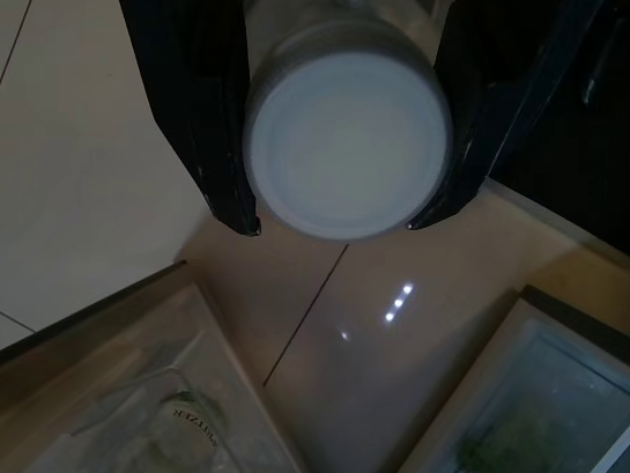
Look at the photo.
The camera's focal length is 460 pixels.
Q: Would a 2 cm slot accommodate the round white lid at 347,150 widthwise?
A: No
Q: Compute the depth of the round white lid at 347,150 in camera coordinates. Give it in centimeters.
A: 7
